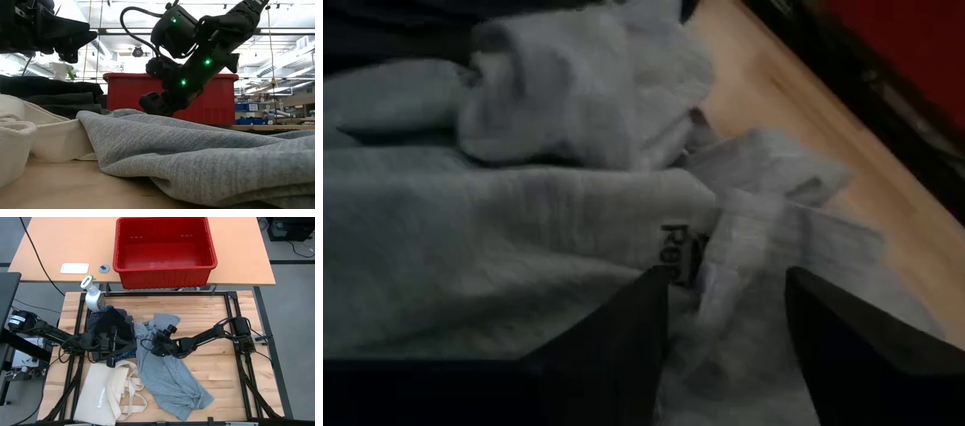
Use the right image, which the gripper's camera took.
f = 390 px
Needed: the hand-frame displacement taking the fingertips to the white labels at pixel (753, 225). Round it. Reply in plain English.
Shift 1 cm right, 1 cm up and 2 cm forward.
